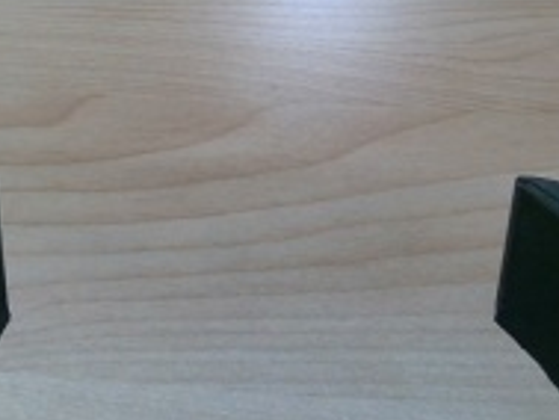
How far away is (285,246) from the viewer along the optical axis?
162mm

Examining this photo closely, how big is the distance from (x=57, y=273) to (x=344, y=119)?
90 millimetres

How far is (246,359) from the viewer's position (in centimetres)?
14.5

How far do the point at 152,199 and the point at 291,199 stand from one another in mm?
37

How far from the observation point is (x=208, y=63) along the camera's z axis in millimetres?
198

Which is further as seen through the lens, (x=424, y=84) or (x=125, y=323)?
(x=424, y=84)

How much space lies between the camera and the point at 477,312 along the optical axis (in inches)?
6.16

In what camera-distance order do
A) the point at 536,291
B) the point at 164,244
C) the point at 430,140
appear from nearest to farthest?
the point at 536,291 → the point at 164,244 → the point at 430,140

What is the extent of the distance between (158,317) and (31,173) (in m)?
0.057

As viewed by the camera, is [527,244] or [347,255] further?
[347,255]

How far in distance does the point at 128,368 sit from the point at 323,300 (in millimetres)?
48

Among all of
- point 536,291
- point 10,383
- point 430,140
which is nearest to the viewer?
point 536,291

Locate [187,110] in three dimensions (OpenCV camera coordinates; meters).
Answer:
(-0.027, -0.029, 0.186)

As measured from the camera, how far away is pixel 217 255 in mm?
160

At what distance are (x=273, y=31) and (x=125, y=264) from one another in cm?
9.6

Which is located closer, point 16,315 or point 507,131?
point 16,315

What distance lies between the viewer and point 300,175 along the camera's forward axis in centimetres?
17.5

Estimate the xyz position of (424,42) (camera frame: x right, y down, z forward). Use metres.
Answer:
(0.045, -0.053, 0.208)

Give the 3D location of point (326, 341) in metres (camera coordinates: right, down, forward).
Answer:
(0.010, 0.029, 0.149)

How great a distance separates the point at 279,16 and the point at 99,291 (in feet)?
0.368

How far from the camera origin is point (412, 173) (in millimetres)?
178

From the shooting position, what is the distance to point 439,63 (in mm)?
203

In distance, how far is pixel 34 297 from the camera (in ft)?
0.489
